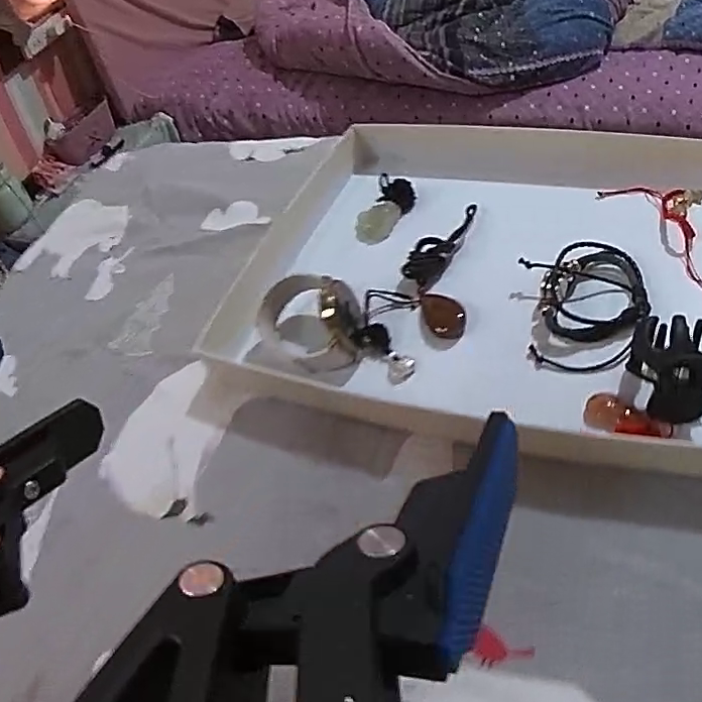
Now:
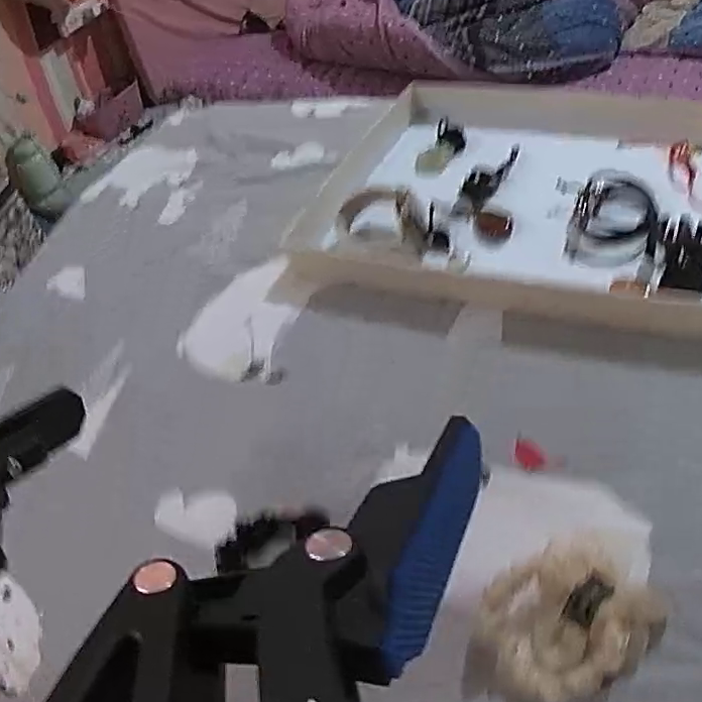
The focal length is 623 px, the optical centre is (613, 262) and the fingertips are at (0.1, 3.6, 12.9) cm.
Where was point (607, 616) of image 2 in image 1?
out of view
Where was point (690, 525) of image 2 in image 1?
out of view
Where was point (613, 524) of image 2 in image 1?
out of view
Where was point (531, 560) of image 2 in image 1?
out of view
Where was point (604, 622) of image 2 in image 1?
out of view
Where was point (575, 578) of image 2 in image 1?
out of view
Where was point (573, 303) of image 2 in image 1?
[538, 438]
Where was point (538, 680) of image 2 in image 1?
out of view
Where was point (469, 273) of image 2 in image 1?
[409, 392]
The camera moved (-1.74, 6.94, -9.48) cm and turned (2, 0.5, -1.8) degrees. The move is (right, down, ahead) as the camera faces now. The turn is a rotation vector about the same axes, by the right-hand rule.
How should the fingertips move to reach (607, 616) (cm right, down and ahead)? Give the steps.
Match in image 1: out of view, so can't triangulate
Estimated depth ≈ 23.4 cm
Right of the camera ≈ -0.3 cm
Down from the camera ≈ 15.1 cm
From the fingertips = (right, down, depth) - fingertips = (-0.3, 15.1, 23.4) - (0.1, 3.6, 12.9) = (-0.4, 11.5, 10.5) cm
Between the fingers? no
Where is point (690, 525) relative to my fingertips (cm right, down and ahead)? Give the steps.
Match in image 1: out of view, so can't triangulate
Estimated depth ≈ 28.9 cm
Right of the camera ≈ 3.8 cm
Down from the camera ≈ 13.1 cm
From the fingertips = (right, down, depth) - fingertips = (3.8, 13.1, 28.9) - (0.1, 3.6, 12.9) = (3.7, 9.5, 16.0) cm
Between the fingers? no
